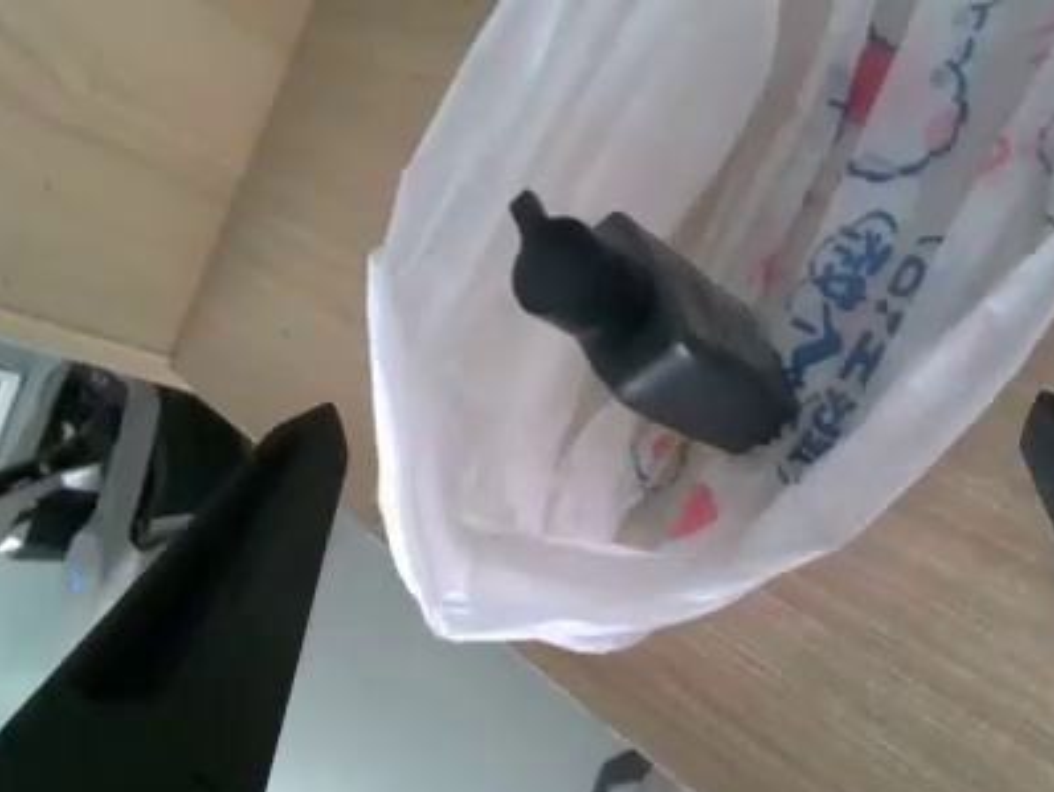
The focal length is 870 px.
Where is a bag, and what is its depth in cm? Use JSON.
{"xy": [560, 568], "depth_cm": 30.8}
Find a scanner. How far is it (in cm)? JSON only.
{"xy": [692, 350], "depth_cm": 27.1}
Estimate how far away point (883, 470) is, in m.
0.271
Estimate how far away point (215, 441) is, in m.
1.751
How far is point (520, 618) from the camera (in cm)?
28.2
